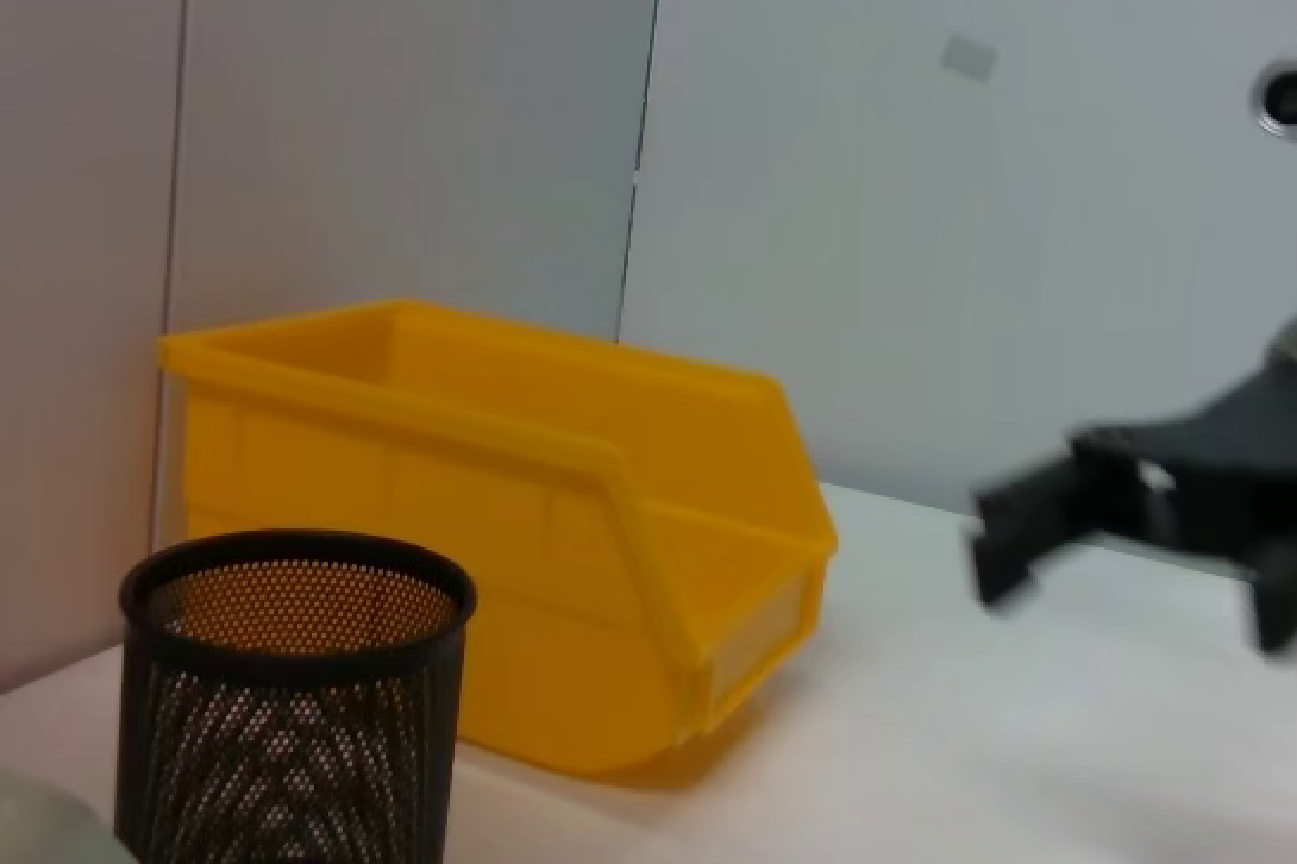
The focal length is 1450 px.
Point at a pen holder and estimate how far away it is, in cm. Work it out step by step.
Position in the image: (289, 686)
Edges: (120, 697), (460, 697)
Size in the image = 460 - 120 = 340 px
Real size ≈ 7.5 cm
Depth = focal length × real size / size in the image = 1450 × 7.5 / 340 = 32.0 cm
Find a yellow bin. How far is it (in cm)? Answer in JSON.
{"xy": [479, 534], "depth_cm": 47.5}
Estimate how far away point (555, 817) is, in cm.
46.1
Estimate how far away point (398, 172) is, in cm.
66.4
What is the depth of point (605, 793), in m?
0.48
